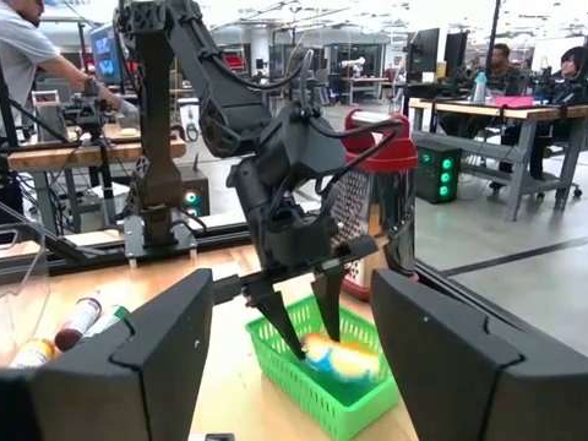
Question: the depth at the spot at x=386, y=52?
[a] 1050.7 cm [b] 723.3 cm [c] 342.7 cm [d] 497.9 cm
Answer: d

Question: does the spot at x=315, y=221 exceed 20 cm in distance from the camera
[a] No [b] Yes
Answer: b

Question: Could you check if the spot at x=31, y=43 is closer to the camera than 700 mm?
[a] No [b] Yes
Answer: a

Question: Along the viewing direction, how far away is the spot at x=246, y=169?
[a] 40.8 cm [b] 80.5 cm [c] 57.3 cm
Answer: a

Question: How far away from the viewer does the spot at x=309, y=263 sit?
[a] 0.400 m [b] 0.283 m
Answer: a

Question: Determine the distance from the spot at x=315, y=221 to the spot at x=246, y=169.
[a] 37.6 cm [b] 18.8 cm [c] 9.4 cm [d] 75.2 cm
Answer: c

